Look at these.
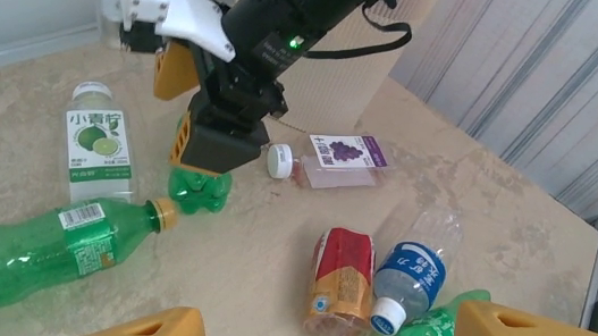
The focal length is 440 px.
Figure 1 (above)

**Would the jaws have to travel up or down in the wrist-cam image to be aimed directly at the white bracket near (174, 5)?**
up

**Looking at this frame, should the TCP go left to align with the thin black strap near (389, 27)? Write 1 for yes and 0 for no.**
0

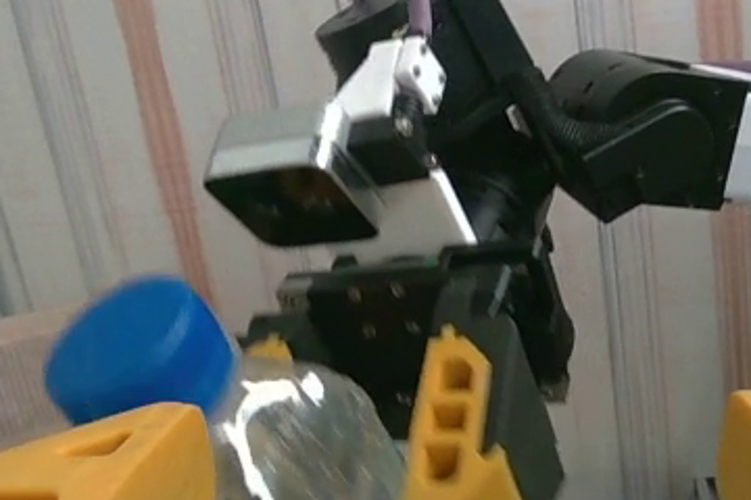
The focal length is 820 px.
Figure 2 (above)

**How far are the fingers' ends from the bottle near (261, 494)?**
0.08 meters

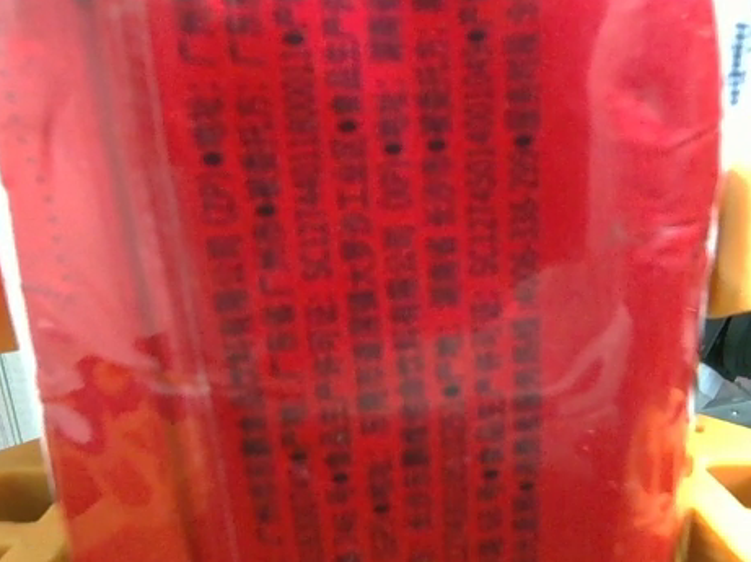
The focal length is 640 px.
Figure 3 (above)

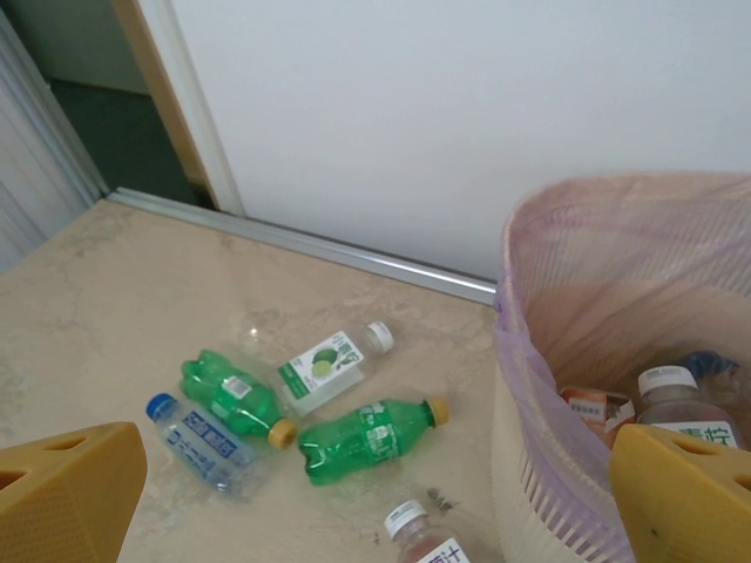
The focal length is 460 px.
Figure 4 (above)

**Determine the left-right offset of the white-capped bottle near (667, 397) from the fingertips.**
right 0.23 meters

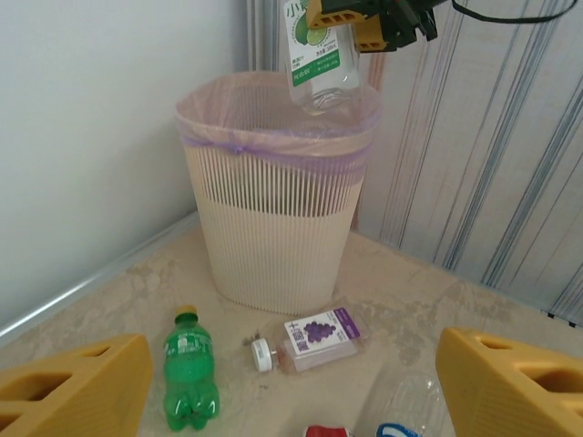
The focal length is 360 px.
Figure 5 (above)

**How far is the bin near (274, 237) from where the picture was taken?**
0.45 meters

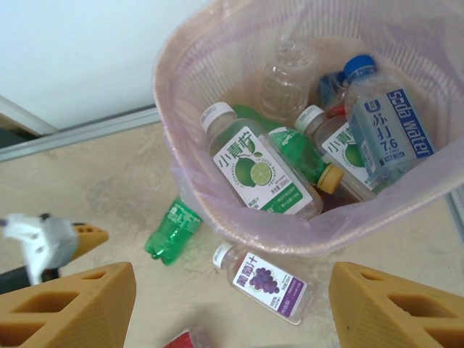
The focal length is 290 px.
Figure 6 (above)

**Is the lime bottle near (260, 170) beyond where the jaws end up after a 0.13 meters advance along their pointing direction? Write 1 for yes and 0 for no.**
1

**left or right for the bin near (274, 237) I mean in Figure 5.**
left

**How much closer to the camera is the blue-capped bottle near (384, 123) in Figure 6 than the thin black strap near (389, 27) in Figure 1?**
0.16 meters

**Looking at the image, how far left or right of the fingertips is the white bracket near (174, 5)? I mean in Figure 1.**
left 0.09 meters

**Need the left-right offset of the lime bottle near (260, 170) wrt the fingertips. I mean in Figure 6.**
right 0.03 meters

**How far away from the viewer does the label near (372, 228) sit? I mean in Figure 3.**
0.05 meters

